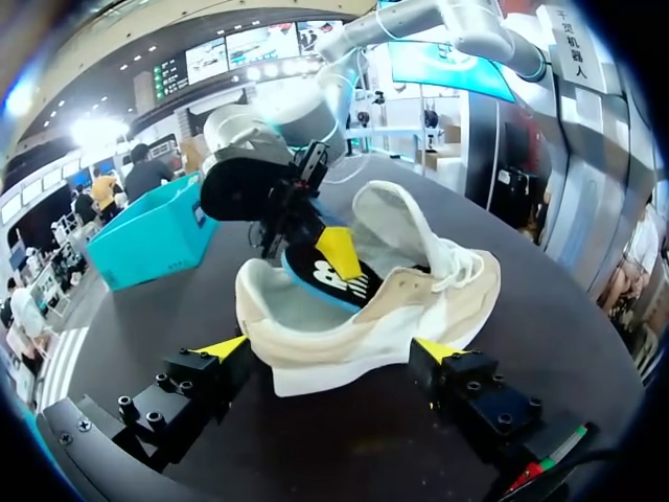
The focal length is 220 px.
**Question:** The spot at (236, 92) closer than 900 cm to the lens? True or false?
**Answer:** true

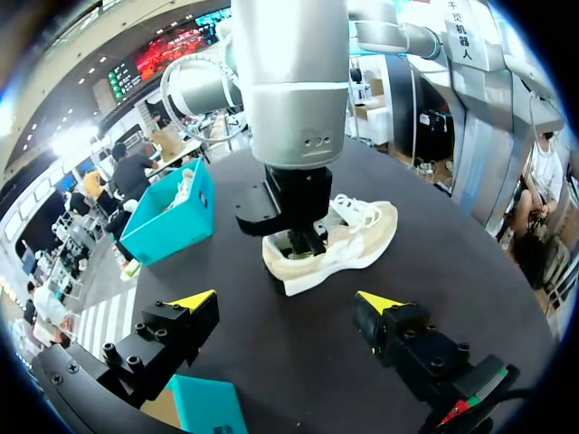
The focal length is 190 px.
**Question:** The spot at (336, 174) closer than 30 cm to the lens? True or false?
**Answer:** false

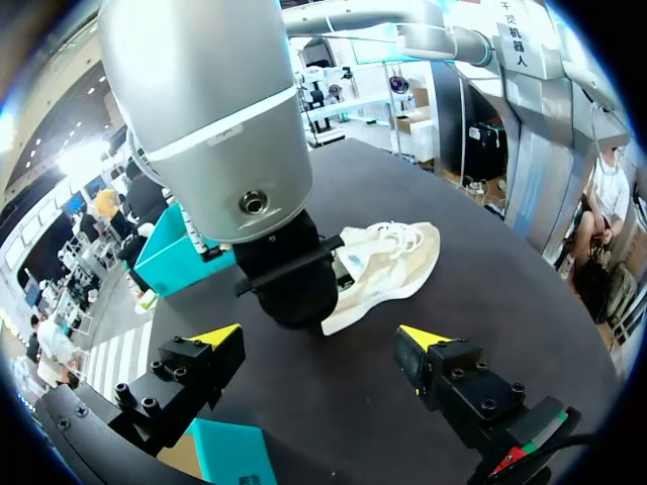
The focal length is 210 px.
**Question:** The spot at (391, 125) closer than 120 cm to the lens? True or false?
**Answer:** false

